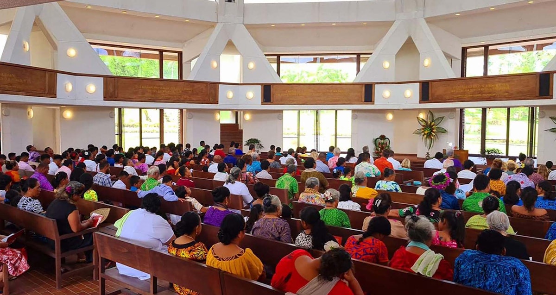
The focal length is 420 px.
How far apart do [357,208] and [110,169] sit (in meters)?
6.16

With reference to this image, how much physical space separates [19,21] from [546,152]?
54.7 feet

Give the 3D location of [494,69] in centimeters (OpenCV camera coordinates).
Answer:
(874, -315, 1706)

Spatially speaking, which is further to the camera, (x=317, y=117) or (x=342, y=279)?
(x=317, y=117)

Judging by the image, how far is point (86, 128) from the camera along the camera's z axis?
586 inches

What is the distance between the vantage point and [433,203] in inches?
183

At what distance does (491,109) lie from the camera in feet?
55.0

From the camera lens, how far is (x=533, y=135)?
15672 mm

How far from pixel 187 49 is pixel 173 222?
14.0m

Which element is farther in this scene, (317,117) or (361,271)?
(317,117)

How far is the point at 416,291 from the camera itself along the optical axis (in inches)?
115

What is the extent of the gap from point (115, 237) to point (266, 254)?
4.75 ft

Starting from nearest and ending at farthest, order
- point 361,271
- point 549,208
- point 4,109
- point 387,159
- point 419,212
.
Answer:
point 361,271 → point 419,212 → point 549,208 → point 387,159 → point 4,109

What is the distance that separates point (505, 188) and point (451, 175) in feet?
2.66

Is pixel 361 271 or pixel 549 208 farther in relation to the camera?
pixel 549 208

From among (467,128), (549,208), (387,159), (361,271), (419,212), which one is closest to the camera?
(361,271)

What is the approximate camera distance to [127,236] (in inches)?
163

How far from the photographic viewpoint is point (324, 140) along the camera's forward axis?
19.2 meters

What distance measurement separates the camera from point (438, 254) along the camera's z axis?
3.11 meters

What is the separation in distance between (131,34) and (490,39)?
557 inches

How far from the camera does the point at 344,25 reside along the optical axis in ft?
56.4

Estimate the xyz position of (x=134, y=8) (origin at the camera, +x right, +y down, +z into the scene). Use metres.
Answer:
(-5.10, -4.96, 15.02)

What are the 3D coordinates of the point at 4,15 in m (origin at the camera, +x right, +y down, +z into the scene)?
(-8.54, -4.14, 13.20)
